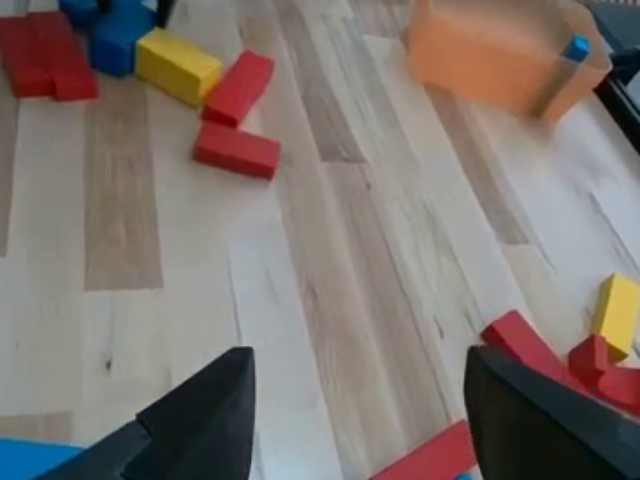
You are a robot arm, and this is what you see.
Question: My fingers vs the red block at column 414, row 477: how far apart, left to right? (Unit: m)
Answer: Right 0.049m.

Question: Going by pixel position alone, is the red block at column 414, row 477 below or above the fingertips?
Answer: Below.

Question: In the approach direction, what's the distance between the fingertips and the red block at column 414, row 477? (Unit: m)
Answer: 0.155m.

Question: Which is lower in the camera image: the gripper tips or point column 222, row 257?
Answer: The gripper tips.

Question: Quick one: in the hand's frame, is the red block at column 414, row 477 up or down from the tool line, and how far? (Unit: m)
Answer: Down 0.156m.

